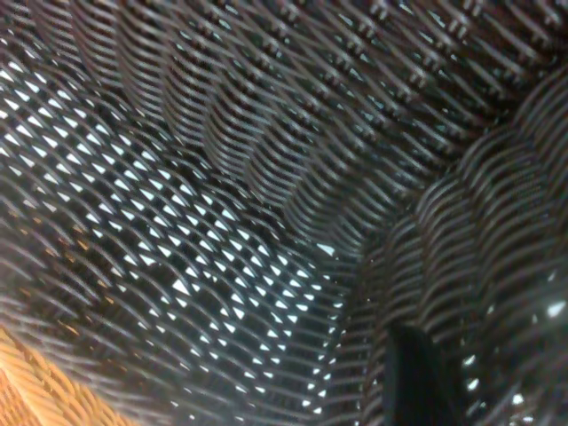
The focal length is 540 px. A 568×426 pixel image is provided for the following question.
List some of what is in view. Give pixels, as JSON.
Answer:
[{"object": "dark weave", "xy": [222, 177]}, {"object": "brown basket", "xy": [35, 391]}]

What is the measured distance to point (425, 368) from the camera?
0.102 meters
